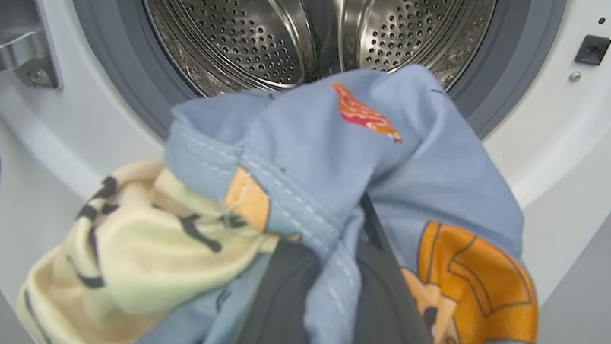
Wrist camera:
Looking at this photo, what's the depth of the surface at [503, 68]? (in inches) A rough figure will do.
10 inches
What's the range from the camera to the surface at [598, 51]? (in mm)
248 millimeters
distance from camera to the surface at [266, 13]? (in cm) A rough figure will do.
51 centimeters
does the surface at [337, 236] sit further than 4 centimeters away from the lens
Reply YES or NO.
YES
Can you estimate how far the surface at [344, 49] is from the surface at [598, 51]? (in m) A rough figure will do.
0.34 meters
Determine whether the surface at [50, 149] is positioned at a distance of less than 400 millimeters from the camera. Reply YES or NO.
YES
